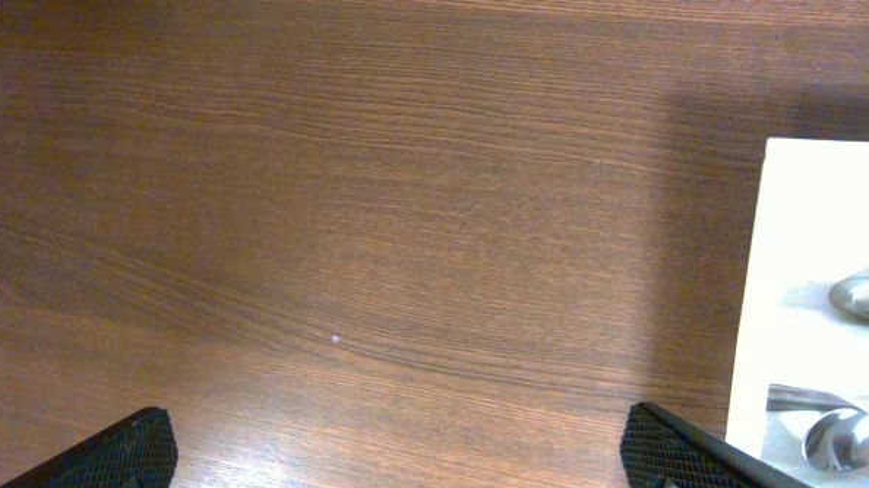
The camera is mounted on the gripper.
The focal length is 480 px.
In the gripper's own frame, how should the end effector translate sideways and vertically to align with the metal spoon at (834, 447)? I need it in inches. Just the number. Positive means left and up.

(-10.9, -6.5)

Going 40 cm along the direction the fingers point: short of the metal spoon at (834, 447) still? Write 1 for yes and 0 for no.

0

